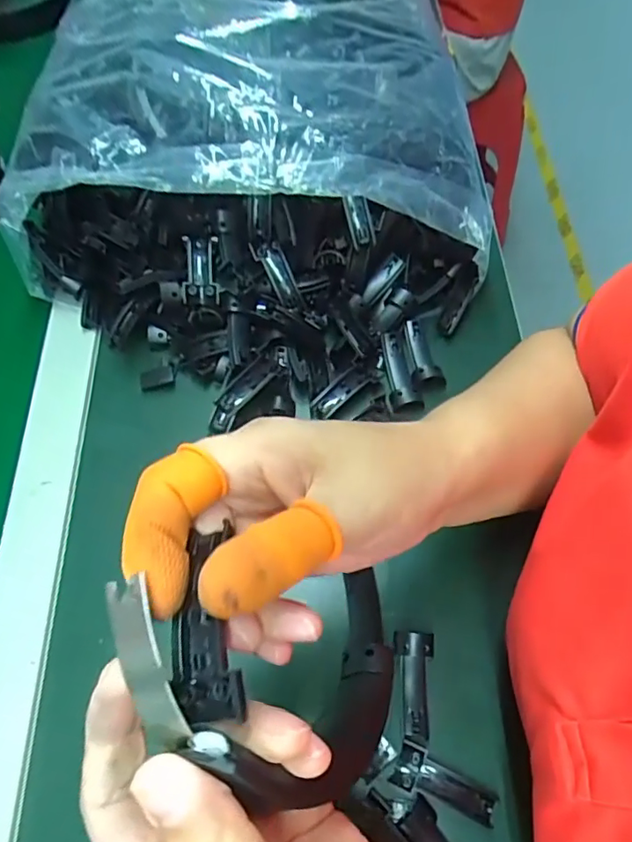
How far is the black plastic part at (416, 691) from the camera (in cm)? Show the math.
Opposite edges: (414, 630), (414, 749)
True size ≈ 7.2 cm
Apparent size = 749 − 630 = 119 px
Focal length ≈ 540 px
Depth = focal length × true size / apparent size = 540 × 7.2 / 119 = 32.7 cm
